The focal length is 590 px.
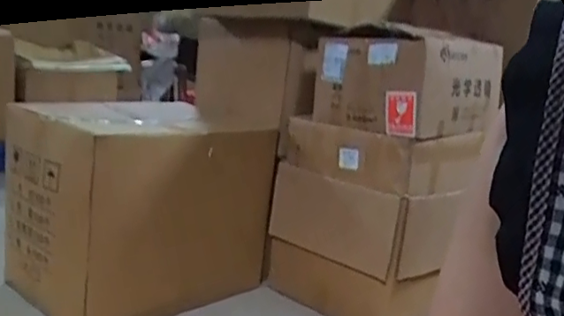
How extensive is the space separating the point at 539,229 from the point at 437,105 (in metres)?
1.258

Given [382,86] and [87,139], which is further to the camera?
[382,86]

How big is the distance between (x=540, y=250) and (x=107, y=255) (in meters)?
1.300

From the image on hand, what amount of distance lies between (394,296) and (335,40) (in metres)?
0.669

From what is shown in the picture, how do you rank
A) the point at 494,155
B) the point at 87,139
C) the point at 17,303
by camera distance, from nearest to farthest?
the point at 87,139 → the point at 17,303 → the point at 494,155

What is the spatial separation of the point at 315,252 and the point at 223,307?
0.945ft

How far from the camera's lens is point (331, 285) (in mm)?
1517

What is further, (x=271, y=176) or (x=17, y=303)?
(x=271, y=176)

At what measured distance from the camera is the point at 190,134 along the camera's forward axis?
136.7 centimetres

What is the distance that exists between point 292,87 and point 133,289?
2.320 feet

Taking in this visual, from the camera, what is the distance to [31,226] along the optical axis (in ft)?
4.376

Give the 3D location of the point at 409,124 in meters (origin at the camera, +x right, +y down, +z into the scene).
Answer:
(0.308, -0.080, 1.421)

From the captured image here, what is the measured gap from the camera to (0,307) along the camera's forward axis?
1.370m

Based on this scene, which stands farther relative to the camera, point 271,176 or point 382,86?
point 271,176

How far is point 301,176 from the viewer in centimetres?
150.1

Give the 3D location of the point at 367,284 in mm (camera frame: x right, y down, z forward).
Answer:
(215, 319, 1483)

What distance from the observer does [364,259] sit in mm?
1446

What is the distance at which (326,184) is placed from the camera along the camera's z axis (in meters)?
1.484

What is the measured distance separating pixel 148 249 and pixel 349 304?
53.4 centimetres

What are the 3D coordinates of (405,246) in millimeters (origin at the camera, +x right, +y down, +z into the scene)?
(304, 219, 1455)

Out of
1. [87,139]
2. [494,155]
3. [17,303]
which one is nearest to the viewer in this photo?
[87,139]

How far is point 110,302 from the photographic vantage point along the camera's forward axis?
148.9 centimetres

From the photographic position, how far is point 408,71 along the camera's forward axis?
141.7 centimetres
